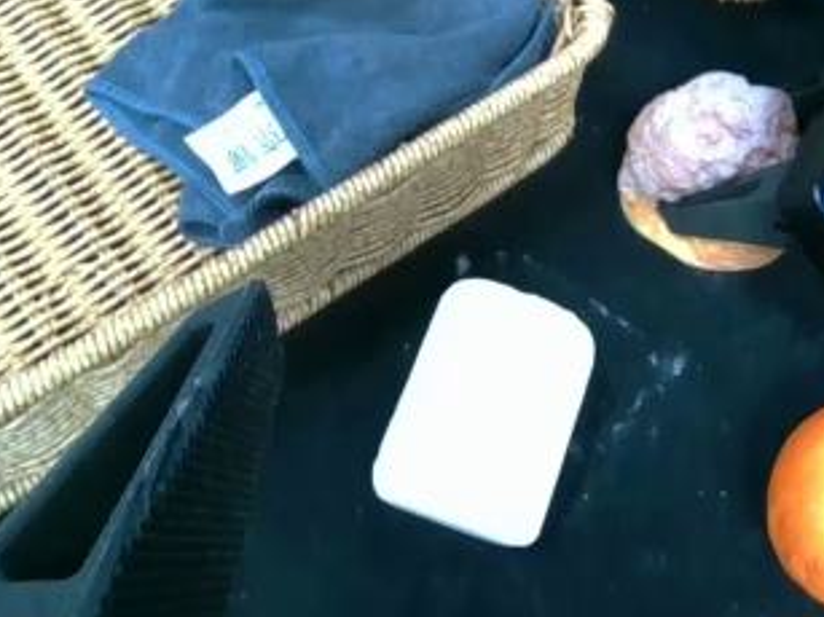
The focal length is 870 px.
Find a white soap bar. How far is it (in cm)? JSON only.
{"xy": [481, 425], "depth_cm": 29.3}
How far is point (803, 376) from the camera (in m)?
0.340
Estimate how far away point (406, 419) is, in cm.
29.0
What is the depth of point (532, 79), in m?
0.291
